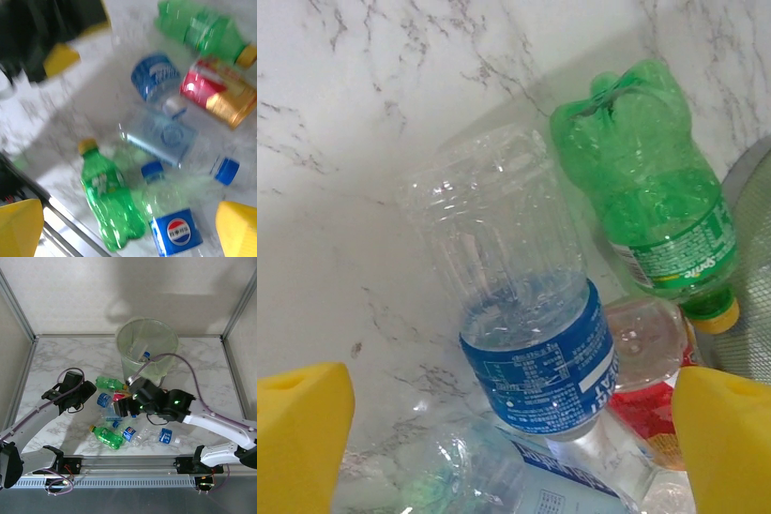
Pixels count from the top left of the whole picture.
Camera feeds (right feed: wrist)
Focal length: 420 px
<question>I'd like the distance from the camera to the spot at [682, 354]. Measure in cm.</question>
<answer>20.1 cm.</answer>
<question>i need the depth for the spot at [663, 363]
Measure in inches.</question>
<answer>About 7.9 in.</answer>
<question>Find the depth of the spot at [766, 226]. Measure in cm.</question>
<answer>Maybe 25.4 cm.</answer>
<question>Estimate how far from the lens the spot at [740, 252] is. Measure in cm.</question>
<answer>I'd say 26.4 cm.</answer>
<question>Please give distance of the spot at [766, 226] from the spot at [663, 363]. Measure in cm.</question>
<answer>My estimate is 12.0 cm.</answer>
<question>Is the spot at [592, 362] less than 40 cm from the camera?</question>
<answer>Yes.</answer>
